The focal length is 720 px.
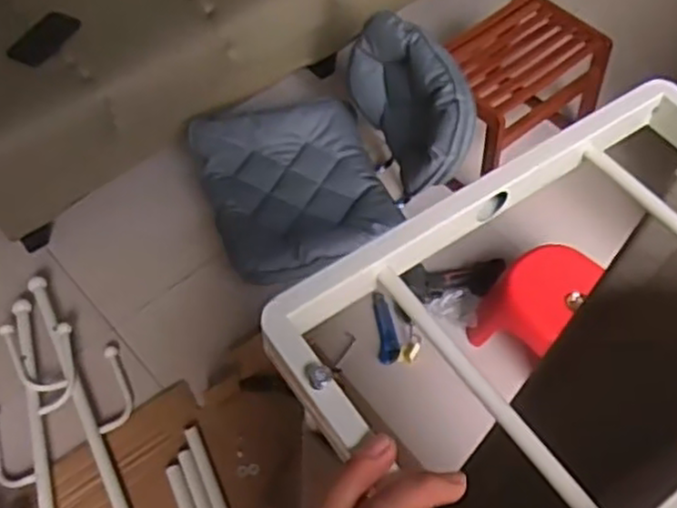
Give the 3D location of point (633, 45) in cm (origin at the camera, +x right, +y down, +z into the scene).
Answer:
(100.9, -71.1, 245.2)

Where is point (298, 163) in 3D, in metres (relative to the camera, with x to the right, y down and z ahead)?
(-0.092, -0.211, 1.670)

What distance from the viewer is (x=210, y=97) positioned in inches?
62.82

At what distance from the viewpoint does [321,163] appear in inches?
66.32

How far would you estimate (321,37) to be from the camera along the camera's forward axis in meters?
1.788

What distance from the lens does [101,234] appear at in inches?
62.38

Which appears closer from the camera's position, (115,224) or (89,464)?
(89,464)

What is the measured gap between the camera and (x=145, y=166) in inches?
61.79

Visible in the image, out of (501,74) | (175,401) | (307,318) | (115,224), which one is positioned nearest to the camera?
(307,318)

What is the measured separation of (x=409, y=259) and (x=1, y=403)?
1.232 meters

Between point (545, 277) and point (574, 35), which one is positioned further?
point (574, 35)

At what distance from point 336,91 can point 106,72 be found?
73.4 cm

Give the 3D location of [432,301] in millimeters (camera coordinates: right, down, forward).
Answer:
(200, 101, 1523)

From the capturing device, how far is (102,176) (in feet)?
5.054

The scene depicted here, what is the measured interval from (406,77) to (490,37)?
41.4 cm

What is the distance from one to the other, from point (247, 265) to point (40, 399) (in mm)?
474

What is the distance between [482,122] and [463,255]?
1.026 ft

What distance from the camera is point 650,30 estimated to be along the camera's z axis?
240.9cm

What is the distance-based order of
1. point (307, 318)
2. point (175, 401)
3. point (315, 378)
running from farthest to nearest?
point (175, 401)
point (307, 318)
point (315, 378)

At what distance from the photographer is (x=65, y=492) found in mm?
1304

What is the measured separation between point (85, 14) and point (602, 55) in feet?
3.840

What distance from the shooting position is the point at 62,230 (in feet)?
5.318
